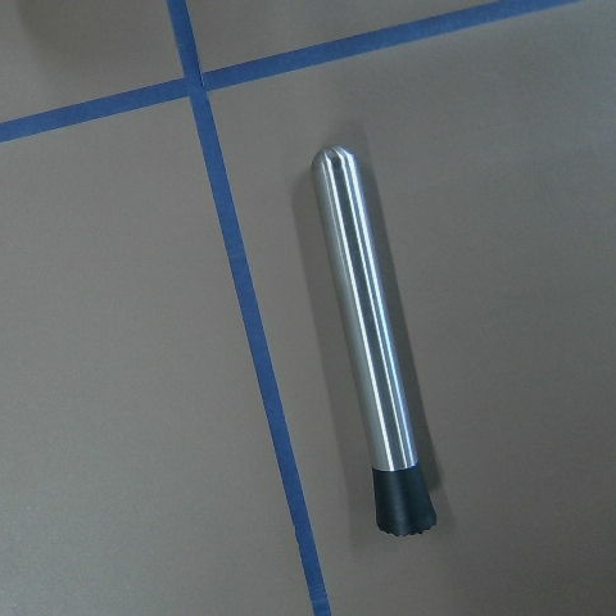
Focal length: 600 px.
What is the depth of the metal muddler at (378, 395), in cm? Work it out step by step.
Actual size ≈ 20.7 cm
Opposite edges: (324, 149), (409, 532)
Size in pixels = √((409 - 324)² + (532 - 149)²) = 392 px
Depth = focal length × actual size / size in pixels = 600 × 20.7 / 392 = 31.7 cm
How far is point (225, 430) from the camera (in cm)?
33.6
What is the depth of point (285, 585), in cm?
34.6
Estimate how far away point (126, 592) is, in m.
0.345
